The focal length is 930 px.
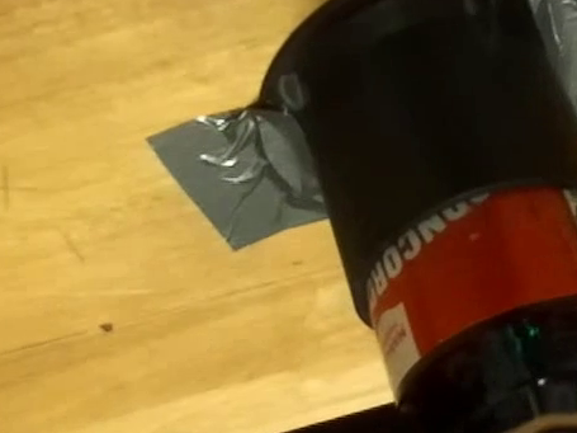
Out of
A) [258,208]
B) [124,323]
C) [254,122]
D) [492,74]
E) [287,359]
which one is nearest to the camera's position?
[492,74]

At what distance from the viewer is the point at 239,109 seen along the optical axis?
0.29m

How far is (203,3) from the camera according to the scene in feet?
0.82

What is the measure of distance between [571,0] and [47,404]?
269mm

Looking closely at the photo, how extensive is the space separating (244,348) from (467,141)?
0.20m

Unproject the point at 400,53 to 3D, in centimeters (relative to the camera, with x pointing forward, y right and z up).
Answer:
(24.3, 2.9, 4.2)

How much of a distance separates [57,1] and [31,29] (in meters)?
0.01

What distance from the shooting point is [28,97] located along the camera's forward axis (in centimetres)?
26.6

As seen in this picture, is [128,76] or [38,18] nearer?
[38,18]

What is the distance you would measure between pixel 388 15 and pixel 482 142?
47 mm

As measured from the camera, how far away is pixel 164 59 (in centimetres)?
26.4

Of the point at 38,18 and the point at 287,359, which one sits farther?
the point at 287,359

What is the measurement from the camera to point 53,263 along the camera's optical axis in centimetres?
32.9

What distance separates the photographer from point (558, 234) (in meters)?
0.21

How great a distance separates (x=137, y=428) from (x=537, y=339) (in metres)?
0.29

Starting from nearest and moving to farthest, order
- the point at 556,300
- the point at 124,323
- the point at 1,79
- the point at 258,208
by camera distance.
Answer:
the point at 556,300 → the point at 1,79 → the point at 258,208 → the point at 124,323

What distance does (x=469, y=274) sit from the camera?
0.670ft

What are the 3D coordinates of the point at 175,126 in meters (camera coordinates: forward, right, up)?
(0.286, -0.032, 0.026)

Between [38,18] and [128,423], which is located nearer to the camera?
[38,18]

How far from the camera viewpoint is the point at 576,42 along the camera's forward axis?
289 mm

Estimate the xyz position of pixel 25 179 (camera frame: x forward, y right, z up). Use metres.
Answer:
(0.293, -0.077, 0.010)

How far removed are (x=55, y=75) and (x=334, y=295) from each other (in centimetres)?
16.2

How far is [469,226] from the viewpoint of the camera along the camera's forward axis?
21.1 cm
